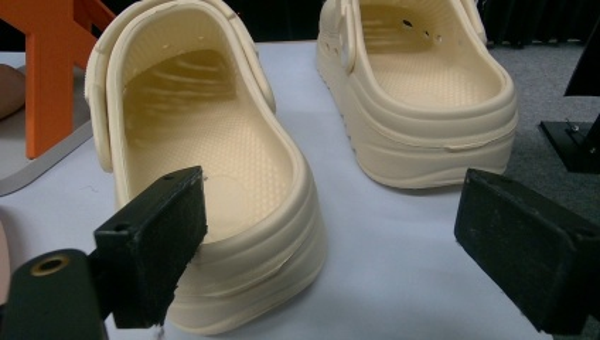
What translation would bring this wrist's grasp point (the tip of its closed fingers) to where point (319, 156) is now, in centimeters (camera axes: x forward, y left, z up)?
(10.1, -0.5, 1.6)

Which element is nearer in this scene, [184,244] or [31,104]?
[184,244]

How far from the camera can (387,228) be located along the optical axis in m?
0.158

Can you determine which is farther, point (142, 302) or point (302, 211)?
point (302, 211)

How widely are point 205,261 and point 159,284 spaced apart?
0.036 metres

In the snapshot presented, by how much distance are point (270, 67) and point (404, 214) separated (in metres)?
0.252

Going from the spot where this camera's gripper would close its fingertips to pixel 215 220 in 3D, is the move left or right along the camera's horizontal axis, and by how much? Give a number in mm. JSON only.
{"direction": "left", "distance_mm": 45}

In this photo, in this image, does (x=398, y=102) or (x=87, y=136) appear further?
(x=87, y=136)

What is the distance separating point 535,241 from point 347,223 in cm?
10.1

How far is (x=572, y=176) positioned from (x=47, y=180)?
1.365 m

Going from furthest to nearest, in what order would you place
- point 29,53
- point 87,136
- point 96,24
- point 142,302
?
1. point 96,24
2. point 87,136
3. point 29,53
4. point 142,302

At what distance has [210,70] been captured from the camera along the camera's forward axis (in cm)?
24.0

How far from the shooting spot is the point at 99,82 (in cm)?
14.9

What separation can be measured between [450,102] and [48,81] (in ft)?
0.946

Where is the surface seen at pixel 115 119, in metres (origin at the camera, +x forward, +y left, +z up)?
(0.144, 0.086, 0.023)

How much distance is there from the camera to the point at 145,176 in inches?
6.36

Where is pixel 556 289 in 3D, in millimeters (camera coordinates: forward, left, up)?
(63, -53, -25)

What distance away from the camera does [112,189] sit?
21.1 centimetres

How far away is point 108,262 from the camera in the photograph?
6.2 centimetres

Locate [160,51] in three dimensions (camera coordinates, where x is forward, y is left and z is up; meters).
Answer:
(0.198, 0.090, 0.076)

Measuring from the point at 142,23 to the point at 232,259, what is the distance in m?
0.139

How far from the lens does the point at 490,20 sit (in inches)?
69.02

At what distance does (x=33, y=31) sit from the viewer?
0.221 m

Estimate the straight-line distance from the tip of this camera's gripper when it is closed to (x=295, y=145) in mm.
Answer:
28

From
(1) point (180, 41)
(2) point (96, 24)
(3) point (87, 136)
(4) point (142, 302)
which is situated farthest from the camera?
(2) point (96, 24)

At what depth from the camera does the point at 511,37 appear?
1.786m

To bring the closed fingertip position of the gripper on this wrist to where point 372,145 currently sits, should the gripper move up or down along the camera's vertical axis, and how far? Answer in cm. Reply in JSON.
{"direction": "up", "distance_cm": 2.1}
